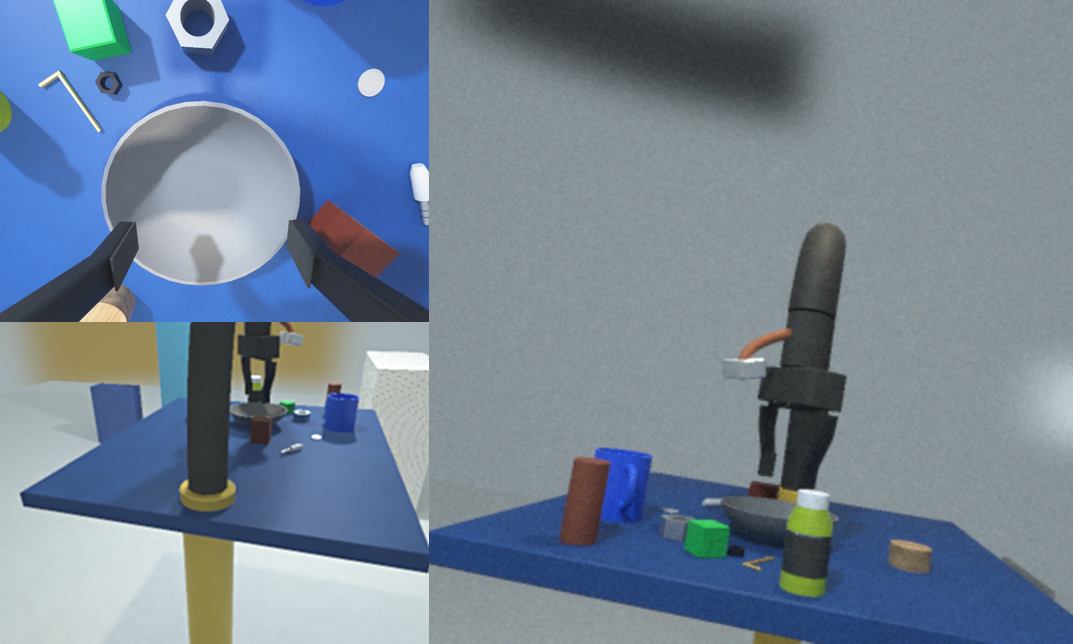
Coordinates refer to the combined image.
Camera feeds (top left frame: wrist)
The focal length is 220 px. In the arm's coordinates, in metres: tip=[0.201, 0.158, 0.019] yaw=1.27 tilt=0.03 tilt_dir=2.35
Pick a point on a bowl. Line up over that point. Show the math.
Bowl: at (202, 192)
Spot straight below the gripper: (211, 193)
Offset right in the picture ≈ -0.009 m
Offset up in the picture ≈ 0.001 m
Picture right, in the arm's axes = (cos(yaw), sin(yaw)) = (cos(1.27), sin(1.27)) = (0.296, 0.955)
Picture up, in the arm's axes = (-sin(yaw), cos(yaw)) = (-0.955, 0.296)
Move = offset right × picture right + offset up × picture up = -0.009 × (0.296, 0.955) + 0.001 × (-0.955, 0.296) = (-0.004, -0.008) m
Goal = tip + move = (0.201, 0.158) + (-0.004, -0.008) = (0.197, 0.150) m
Distance to move = √((-0.004)² + (-0.008)²) = 0.009 m
Already lined up (within 0.02 m)? 0.009 < 0.02, so yes
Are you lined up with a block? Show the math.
Block: at (352, 239)
Spot straight below the gripper: (211, 193)
Offset right in the picture ≈ 0.107 m
Offset up in the picture ≈ -0.019 m
Picture right, in the arm's axes = (cos(yaw), sin(yaw)) = (cos(1.27), sin(1.27)) = (0.296, 0.955)
Picture up, in the arm's axes = (-sin(yaw), cos(yaw)) = (-0.955, 0.296)
Move = offset right × picture right + offset up × picture up = 0.107 × (0.296, 0.955) + (-0.019) × (-0.955, 0.296) = (0.050, 0.097) m
Goal = tip + move = (0.201, 0.158) + (0.050, 0.097) = (0.251, 0.255) m
Distance to move = √(0.050² + 0.097²) = 0.109 m
Lined up (within 0.02 m)? 0.109 ≥ 0.02, so no
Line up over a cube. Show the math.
Cube: at (93, 28)
Spot straight below the gripper: (211, 193)
Offset right in the picture ≈ -0.076 m
Offset up in the picture ≈ 0.128 m
Picture right, in the arm's axes = (cos(yaw), sin(yaw)) = (cos(1.27), sin(1.27)) = (0.296, 0.955)
Picture up, in the arm's axes = (-sin(yaw), cos(yaw)) = (-0.955, 0.296)
Move = offset right × picture right + offset up × picture up = -0.076 × (0.296, 0.955) + 0.128 × (-0.955, 0.296) = (-0.145, -0.035) m
Goal = tip + move = (0.201, 0.158) + (-0.145, -0.035) = (0.056, 0.123) m
Distance to move = √((-0.145)² + (-0.035)²) = 0.149 m
Already lined up (within 0.02 m)? 0.149 ≥ 0.02, so no
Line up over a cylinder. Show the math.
Cylinder: at (113, 307)
Spot straight below the gripper: (211, 193)
Offset right in the picture ≈ -0.094 m
Offset up in the picture ≈ -0.106 m
Picture right, in the arm's axes = (cos(yaw), sin(yaw)) = (cos(1.27), sin(1.27)) = (0.296, 0.955)
Picture up, in the arm's axes = (-sin(yaw), cos(yaw)) = (-0.955, 0.296)
Move = offset right × picture right + offset up × picture up = -0.094 × (0.296, 0.955) + (-0.106) × (-0.955, 0.296) = (0.073, -0.121) m
Goal = tip + move = (0.201, 0.158) + (0.073, -0.121) = (0.274, 0.037) m
Distance to move = √(0.073² + (-0.121)²) = 0.141 m
Already lined up (within 0.02 m)? 0.141 ≥ 0.02, so no
